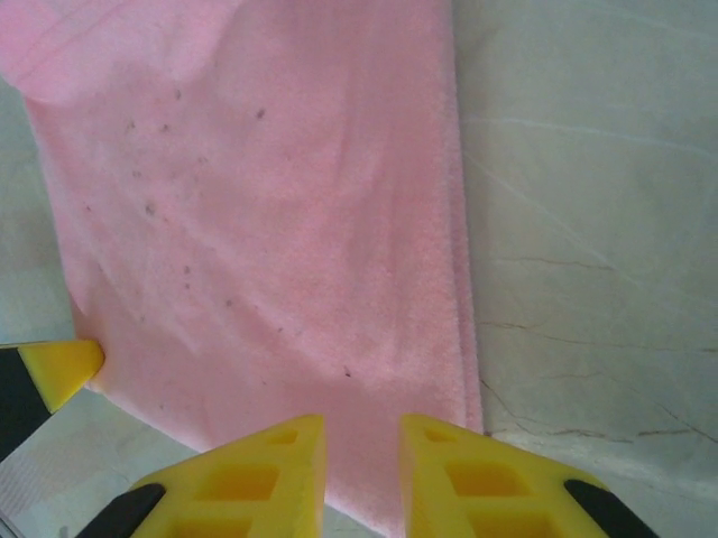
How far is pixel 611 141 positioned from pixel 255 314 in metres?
0.115

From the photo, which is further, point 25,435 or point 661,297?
point 25,435

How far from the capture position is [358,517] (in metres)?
0.139

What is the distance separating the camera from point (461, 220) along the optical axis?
10.6cm

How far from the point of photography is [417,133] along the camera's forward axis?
0.363 feet

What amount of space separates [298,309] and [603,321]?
86mm

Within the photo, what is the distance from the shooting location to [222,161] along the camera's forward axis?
0.505 feet

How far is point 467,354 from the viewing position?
0.111m

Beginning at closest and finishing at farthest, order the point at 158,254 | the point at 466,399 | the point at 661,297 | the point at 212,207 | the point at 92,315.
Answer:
1. the point at 661,297
2. the point at 466,399
3. the point at 212,207
4. the point at 158,254
5. the point at 92,315

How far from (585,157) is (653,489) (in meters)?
0.071

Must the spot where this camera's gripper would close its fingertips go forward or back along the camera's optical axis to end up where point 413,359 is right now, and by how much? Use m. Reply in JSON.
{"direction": "forward", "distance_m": 0.027}

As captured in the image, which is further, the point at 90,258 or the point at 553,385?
the point at 90,258

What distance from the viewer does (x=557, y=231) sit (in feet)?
0.311

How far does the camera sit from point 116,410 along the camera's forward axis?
0.255 meters

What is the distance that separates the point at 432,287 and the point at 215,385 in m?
0.106

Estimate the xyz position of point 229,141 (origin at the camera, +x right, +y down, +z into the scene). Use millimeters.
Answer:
(-43, -44, 151)

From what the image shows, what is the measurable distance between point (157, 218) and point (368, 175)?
0.105 metres

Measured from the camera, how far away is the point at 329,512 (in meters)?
0.152

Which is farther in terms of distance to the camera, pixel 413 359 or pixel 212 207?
pixel 212 207

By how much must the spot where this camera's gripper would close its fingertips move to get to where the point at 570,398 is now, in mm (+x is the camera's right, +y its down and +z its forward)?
(47, -6, 6)

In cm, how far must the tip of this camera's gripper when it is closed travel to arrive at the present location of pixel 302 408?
5.8

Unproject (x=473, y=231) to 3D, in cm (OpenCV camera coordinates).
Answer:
(2.9, -0.9, 10.5)

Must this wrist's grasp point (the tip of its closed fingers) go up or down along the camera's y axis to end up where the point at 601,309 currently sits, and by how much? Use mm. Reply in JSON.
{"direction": "up", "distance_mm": 27}

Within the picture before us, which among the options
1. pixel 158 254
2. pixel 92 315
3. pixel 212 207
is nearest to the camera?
pixel 212 207

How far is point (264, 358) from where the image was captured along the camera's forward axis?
6.05 inches

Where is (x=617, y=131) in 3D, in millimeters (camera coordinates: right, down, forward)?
(52, -27, 86)

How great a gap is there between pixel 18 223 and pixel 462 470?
354mm
